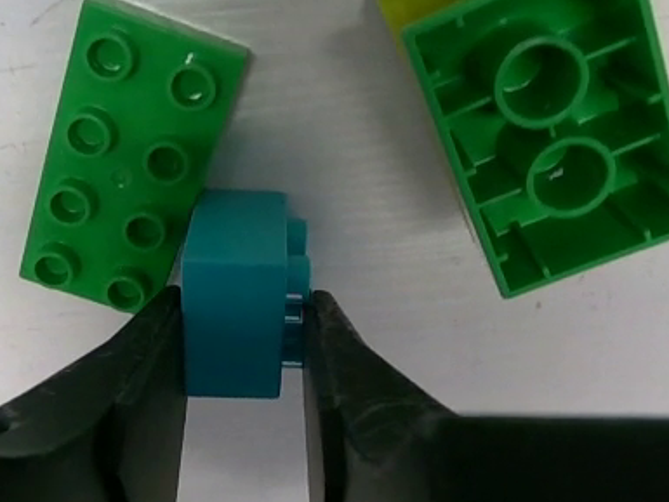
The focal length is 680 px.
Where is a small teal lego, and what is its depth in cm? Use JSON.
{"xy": [237, 301], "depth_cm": 12.7}
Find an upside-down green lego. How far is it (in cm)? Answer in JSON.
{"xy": [549, 110], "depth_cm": 9.9}
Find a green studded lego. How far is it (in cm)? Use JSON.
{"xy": [134, 153], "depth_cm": 13.6}
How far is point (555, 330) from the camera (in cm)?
16.3
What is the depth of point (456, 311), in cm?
16.1
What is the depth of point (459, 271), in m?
0.156
